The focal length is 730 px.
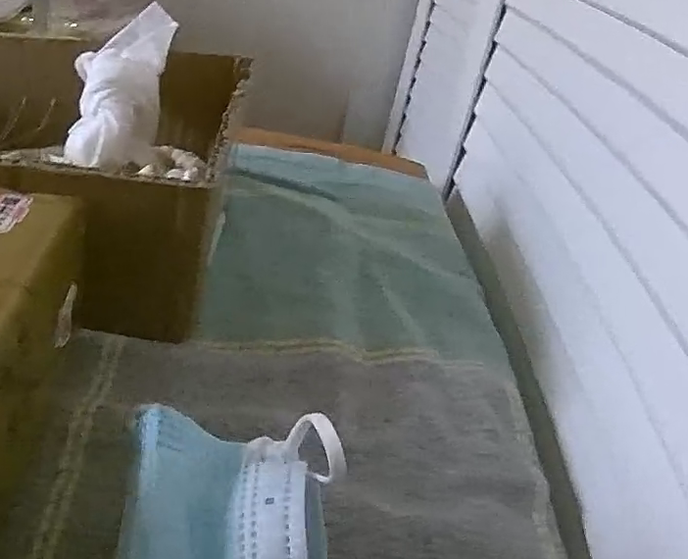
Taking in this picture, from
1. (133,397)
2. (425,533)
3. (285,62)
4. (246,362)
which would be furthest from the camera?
(285,62)

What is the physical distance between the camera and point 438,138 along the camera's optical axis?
0.701m

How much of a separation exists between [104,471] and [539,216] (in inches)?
9.19

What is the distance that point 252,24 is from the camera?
0.919 meters

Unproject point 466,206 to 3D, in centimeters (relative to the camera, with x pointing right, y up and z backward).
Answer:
(7.7, 4.7, -45.6)

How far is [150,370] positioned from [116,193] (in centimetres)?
6.0

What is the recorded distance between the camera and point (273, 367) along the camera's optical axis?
0.246 metres

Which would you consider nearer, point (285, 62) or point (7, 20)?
point (7, 20)

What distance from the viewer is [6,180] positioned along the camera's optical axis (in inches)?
8.25

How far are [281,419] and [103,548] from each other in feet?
0.236

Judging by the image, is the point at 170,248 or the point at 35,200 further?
the point at 170,248

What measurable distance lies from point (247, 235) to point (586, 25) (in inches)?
7.31

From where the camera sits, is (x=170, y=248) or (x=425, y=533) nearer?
(x=425, y=533)

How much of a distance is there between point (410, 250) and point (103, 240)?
0.164 m

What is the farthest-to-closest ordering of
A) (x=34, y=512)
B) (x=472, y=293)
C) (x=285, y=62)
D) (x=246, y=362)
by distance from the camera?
1. (x=285, y=62)
2. (x=472, y=293)
3. (x=246, y=362)
4. (x=34, y=512)

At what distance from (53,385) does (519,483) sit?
15.3 centimetres

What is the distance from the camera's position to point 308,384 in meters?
0.240

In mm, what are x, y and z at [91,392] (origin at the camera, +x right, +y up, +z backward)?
(-79, -34, -217)

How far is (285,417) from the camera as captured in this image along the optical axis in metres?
0.222

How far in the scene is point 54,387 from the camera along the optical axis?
8.43 inches

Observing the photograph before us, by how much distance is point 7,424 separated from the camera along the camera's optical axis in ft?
0.528

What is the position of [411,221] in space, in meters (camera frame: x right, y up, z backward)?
(0.035, 0.031, -0.381)

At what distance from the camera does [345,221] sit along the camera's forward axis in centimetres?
35.9
